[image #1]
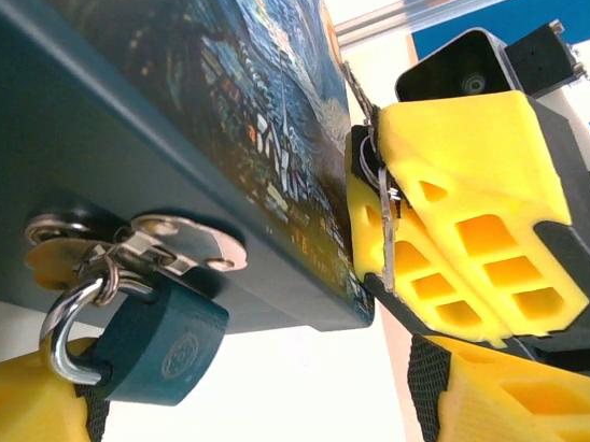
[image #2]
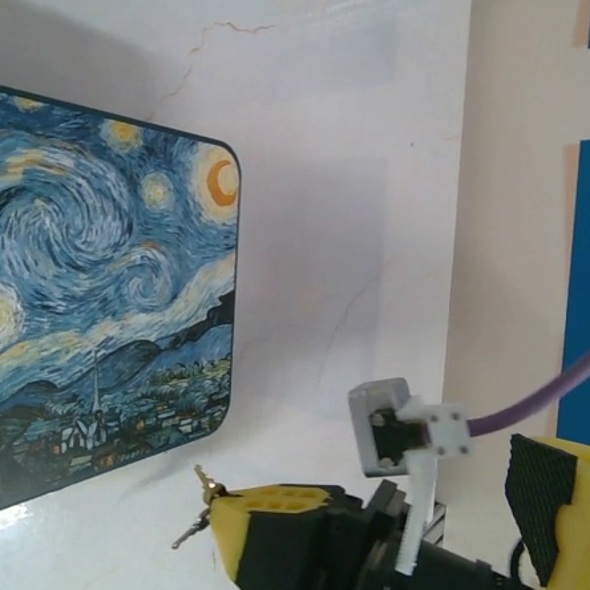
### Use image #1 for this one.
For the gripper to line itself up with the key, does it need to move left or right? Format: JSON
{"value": "right"}

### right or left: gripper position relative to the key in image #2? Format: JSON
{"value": "right"}

